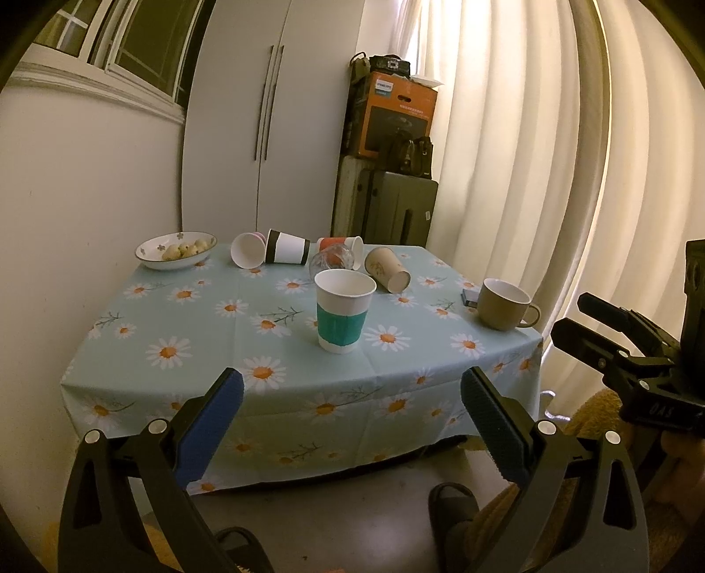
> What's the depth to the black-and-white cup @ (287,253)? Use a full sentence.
In camera coordinates, the black-and-white cup @ (287,253) has a depth of 54.9 centimeters.
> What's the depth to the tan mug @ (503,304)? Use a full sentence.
In camera coordinates, the tan mug @ (503,304) has a depth of 41.2 centimeters.
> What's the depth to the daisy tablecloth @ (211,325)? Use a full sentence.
In camera coordinates, the daisy tablecloth @ (211,325) has a depth of 35.2 centimeters.
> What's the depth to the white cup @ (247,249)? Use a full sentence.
In camera coordinates, the white cup @ (247,249) has a depth of 52.2 centimeters.
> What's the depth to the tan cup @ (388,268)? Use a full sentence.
In camera coordinates, the tan cup @ (388,268) has a depth of 50.9 centimeters.
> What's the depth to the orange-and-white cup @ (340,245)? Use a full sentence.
In camera coordinates, the orange-and-white cup @ (340,245) has a depth of 54.1 centimeters.
